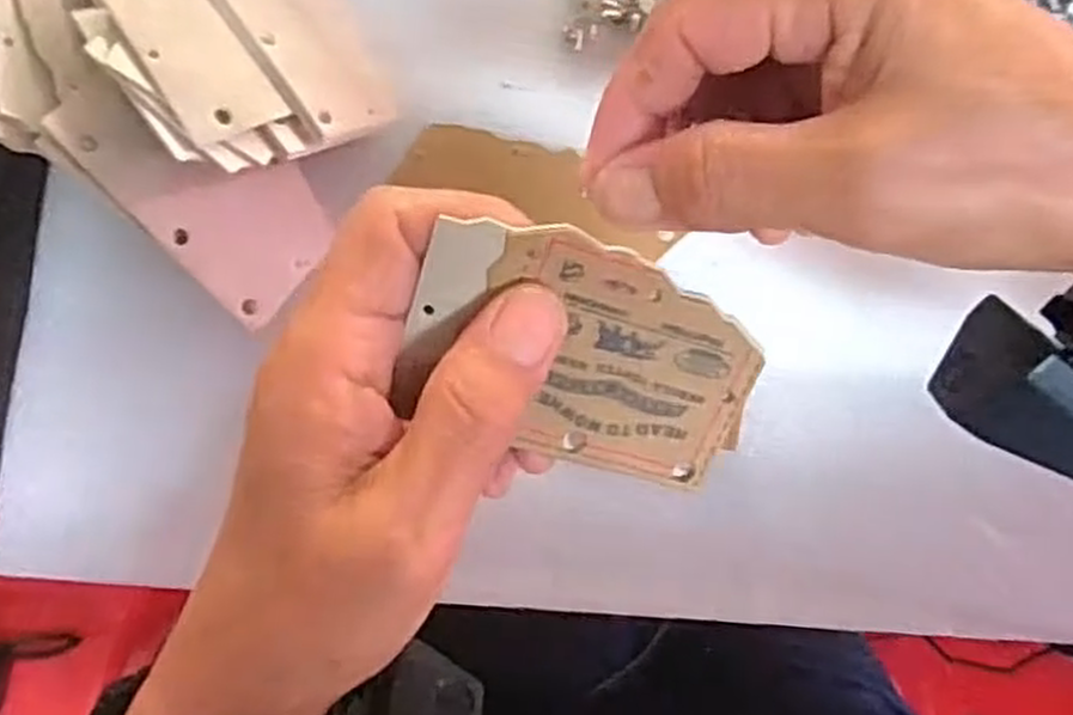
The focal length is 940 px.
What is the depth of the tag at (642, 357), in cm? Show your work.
Edge pixels: (509, 236), (698, 480)
Real size ≈ 7.4 cm
Size in pixels = √((698 − 509)² + (480 − 236)²) = 309 px
Distance = focal length × real size / size in pixels = 940 × 7.4 / 309 = 22.5 cm
